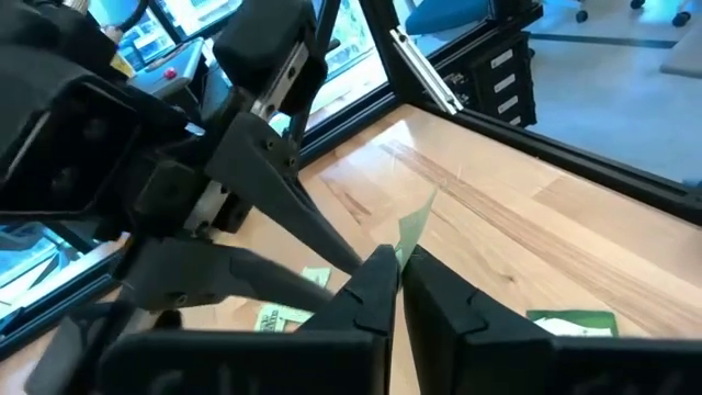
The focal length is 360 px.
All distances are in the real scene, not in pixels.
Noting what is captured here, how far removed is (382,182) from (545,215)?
19.3 cm

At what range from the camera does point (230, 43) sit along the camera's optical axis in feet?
0.47

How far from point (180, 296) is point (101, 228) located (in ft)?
0.13

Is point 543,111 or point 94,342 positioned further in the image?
point 543,111

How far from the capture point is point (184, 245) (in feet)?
0.45

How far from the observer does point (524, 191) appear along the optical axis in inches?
13.53

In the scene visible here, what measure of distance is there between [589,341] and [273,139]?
0.14 m

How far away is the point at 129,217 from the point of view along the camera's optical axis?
141 mm

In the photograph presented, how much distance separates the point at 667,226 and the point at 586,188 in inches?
2.65

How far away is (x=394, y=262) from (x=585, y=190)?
0.30 m

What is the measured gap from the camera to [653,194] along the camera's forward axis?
0.28m

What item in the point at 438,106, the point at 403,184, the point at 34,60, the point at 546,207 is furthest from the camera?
the point at 438,106

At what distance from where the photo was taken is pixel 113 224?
0.462 ft

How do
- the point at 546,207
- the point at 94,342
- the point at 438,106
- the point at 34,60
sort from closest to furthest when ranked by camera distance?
1. the point at 34,60
2. the point at 94,342
3. the point at 546,207
4. the point at 438,106

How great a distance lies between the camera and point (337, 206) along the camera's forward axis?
1.464ft

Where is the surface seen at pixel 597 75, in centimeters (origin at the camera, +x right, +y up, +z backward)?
(124.3, 64.2, -179.7)

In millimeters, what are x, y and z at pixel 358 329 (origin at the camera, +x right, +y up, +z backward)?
(1, -21, -59)

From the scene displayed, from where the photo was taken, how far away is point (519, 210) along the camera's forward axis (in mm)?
329

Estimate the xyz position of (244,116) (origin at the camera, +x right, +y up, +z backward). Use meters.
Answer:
(-0.043, 0.033, -0.138)

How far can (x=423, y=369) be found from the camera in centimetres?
7.9

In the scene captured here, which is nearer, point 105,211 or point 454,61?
point 105,211

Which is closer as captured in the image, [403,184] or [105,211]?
[105,211]

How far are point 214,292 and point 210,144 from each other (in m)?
0.06
